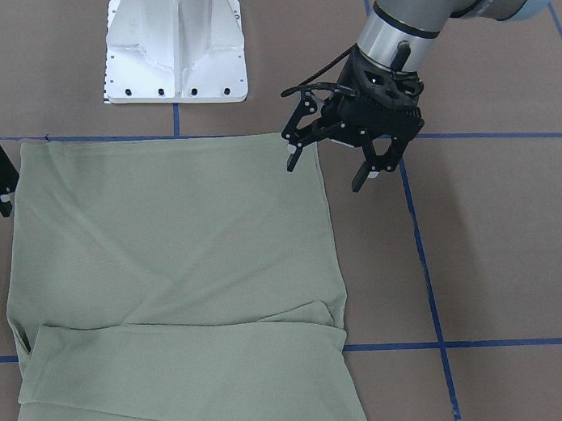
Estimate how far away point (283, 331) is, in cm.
83.0
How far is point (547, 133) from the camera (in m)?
1.044
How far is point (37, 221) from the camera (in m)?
0.912
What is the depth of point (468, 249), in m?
0.927
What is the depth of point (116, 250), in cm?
89.2
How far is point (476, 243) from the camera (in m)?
0.934
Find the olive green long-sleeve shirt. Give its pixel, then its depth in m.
(188, 393), 0.800 m
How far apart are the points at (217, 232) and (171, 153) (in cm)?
17.5
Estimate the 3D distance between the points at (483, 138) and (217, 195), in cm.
50.9
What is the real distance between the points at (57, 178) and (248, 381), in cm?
47.0
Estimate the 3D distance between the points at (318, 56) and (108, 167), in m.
0.476
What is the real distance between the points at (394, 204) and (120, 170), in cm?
47.5
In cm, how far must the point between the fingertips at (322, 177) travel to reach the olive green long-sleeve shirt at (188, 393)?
35.5
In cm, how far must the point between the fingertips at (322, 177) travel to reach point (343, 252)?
21.3
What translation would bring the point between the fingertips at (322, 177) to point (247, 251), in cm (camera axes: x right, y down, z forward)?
-8.9, 8.9, 17.5
